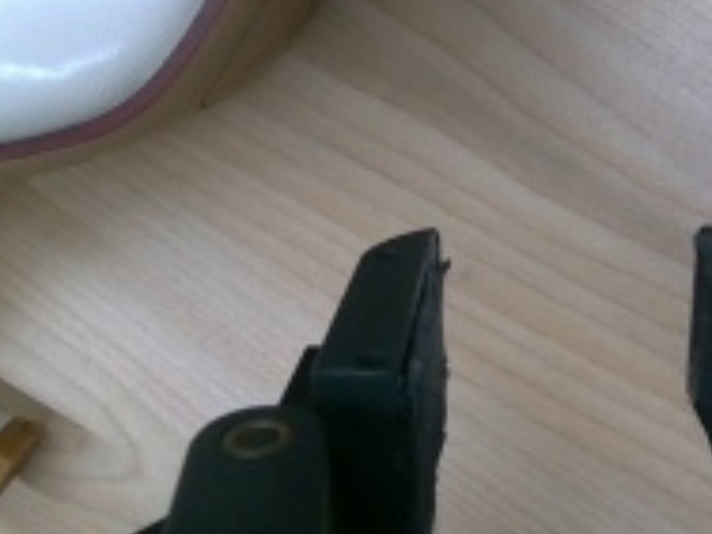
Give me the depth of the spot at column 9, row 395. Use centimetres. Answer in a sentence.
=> The camera sees the spot at column 9, row 395 at a depth of 19.9 centimetres.
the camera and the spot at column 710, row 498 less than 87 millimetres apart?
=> No.
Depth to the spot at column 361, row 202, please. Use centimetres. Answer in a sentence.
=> The z-distance from the camera to the spot at column 361, row 202 is 18.8 centimetres.
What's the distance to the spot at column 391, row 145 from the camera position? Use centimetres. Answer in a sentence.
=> The distance between the lens and the spot at column 391, row 145 is 18.7 centimetres.
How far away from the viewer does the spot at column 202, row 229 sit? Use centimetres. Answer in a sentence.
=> The estimated depth of the spot at column 202, row 229 from the camera is 19.3 centimetres.
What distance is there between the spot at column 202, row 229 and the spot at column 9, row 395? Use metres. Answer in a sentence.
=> The spot at column 9, row 395 lies at a distance from the spot at column 202, row 229 of about 0.056 metres.
